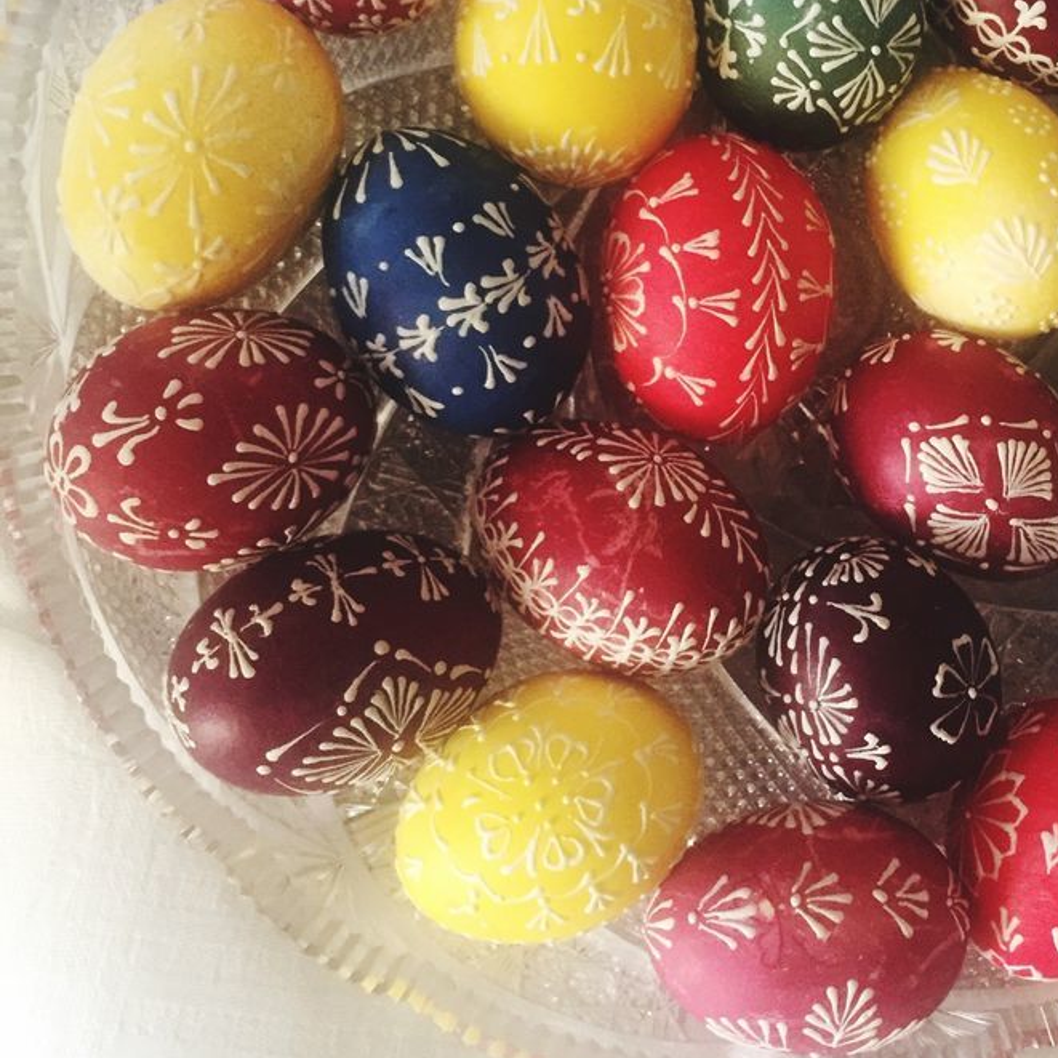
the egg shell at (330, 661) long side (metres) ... 0.057
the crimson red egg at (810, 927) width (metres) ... 0.042
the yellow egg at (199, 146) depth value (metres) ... 0.399
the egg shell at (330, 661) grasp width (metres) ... 0.040
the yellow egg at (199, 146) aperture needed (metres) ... 0.043
